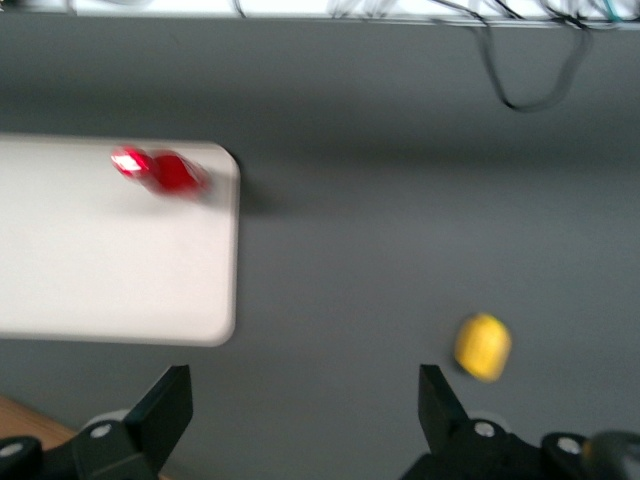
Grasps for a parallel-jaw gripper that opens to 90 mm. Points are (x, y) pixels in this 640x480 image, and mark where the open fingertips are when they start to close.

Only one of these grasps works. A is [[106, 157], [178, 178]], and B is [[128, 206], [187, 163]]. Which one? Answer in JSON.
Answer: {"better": "A", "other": "slips"}

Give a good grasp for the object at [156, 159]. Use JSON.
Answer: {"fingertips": [[129, 194], [166, 141]]}

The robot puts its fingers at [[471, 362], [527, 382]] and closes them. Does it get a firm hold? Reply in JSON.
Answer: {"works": false, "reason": "finger_hits_object"}

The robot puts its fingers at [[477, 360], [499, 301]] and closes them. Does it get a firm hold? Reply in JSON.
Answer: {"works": false, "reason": "finger_hits_object"}

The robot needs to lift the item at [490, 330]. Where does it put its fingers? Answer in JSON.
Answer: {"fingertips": [[450, 332], [509, 346]]}

